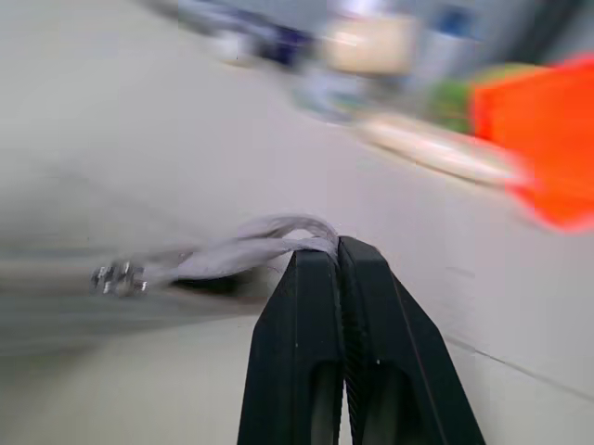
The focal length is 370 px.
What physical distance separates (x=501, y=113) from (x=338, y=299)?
455 millimetres

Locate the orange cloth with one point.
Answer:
(538, 139)

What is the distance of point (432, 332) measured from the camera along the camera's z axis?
0.066 m

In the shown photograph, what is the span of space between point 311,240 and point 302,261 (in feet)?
0.077

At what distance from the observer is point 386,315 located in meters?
0.066

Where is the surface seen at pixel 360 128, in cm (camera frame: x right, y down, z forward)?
(7.9, -10.9, 42.4)

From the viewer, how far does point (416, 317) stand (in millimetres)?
68

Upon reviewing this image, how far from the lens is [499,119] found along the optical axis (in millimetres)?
431

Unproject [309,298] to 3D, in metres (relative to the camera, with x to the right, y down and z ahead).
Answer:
(0.003, 0.014, 0.070)

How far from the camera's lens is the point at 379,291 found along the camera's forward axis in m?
0.071

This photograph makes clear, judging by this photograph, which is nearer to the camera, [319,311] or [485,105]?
[319,311]

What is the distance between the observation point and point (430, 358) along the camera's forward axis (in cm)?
6.2

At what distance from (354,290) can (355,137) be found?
0.390 m

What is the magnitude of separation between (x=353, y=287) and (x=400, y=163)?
37.6 centimetres

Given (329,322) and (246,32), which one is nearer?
(329,322)

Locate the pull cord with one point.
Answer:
[251, 245]

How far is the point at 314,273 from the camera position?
78 mm

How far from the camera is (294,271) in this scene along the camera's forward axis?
7.9 cm
